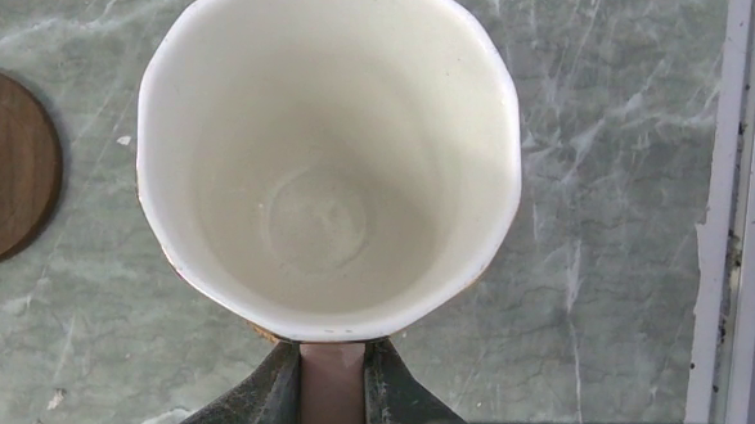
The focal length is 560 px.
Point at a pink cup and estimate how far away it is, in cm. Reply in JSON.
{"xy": [329, 153], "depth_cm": 16.4}
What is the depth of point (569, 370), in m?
0.245
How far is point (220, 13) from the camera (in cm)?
11.6
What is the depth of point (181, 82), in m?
0.118
